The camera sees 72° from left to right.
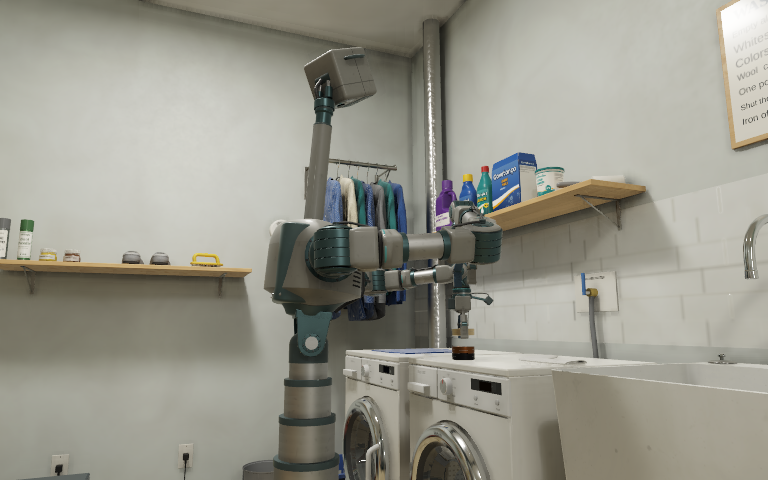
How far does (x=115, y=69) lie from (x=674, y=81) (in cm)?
264.4

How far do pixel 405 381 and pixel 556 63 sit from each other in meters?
1.437

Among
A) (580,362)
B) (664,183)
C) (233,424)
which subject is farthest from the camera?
(233,424)

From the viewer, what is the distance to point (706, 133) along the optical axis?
1581 millimetres

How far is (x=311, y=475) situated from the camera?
48.95 inches

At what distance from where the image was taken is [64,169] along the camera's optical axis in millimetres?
2659

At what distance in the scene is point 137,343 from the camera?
2671mm

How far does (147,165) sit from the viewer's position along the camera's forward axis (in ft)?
9.236

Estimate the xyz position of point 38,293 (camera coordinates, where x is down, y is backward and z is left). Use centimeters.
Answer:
(25.6, -253.8, 165.2)

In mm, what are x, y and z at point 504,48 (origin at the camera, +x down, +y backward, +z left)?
(-928, -2571, -584)

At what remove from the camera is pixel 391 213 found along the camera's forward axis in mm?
2752

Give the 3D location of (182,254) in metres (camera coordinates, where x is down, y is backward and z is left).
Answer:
(0.077, -2.817, 1.070)

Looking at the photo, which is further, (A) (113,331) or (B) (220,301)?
(B) (220,301)

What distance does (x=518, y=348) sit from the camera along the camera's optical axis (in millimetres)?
2338

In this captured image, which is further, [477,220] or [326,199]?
[326,199]

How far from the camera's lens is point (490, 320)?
254.4 centimetres

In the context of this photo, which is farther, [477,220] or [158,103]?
[158,103]

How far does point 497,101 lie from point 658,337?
1.381 meters

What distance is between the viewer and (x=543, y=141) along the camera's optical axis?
226.4 centimetres

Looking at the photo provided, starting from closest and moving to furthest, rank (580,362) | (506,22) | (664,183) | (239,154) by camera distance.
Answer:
(580,362)
(664,183)
(506,22)
(239,154)

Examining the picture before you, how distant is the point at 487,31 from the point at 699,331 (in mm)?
1812

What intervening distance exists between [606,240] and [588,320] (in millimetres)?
305

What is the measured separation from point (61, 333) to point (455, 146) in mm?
2213
